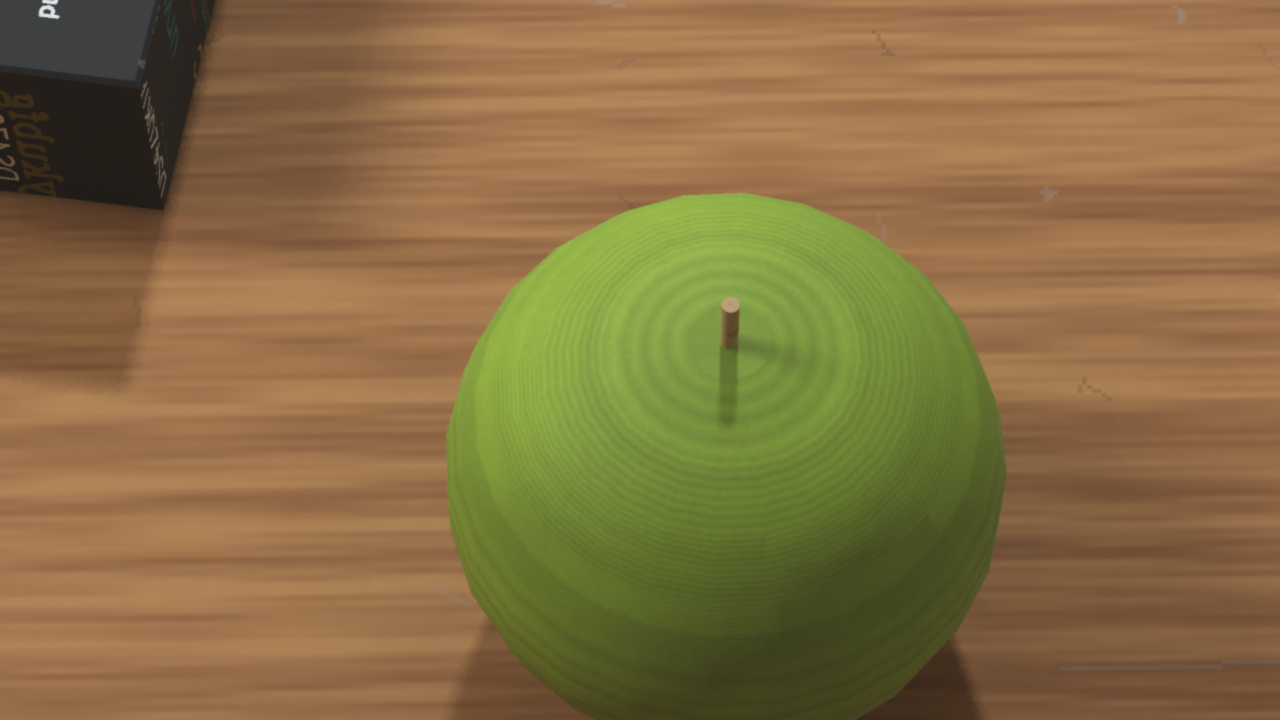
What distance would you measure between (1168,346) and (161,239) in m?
0.166

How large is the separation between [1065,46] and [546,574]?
0.165 m

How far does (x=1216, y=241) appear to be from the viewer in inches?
25.66

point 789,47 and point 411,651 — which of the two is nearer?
point 411,651

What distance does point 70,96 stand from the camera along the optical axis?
62.8cm

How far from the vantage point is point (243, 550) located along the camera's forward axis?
62.4 centimetres

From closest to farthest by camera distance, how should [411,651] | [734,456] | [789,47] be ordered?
[734,456] → [411,651] → [789,47]

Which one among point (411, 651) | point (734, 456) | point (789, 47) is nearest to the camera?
point (734, 456)

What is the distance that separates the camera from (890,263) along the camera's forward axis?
0.574m

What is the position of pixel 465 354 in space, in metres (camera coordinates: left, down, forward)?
(0.028, -0.001, 0.641)

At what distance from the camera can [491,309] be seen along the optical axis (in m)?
0.646

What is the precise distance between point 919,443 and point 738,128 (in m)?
0.120

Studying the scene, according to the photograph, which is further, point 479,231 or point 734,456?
point 479,231

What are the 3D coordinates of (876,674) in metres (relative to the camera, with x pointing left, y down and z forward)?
(-0.034, 0.045, 0.566)

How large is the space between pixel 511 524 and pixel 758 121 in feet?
0.417

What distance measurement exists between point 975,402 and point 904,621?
3.4cm

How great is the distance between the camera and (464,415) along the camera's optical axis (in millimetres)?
573

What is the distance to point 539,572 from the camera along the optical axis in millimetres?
559

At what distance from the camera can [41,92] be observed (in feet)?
2.061

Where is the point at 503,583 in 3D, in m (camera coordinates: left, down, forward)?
(0.020, 0.032, 0.566)

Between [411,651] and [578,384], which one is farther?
[411,651]

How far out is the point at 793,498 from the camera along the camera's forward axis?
54.8 cm
